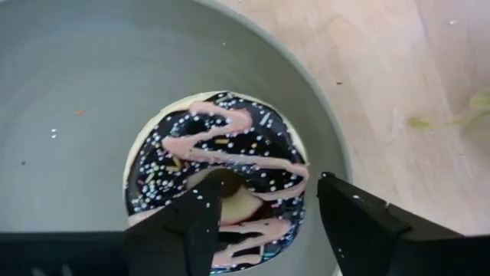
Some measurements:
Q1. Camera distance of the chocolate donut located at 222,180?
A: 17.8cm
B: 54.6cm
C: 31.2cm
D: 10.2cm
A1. D

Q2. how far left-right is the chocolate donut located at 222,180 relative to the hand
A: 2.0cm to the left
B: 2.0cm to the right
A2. A

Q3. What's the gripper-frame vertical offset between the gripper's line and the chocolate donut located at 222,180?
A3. 0.4cm up

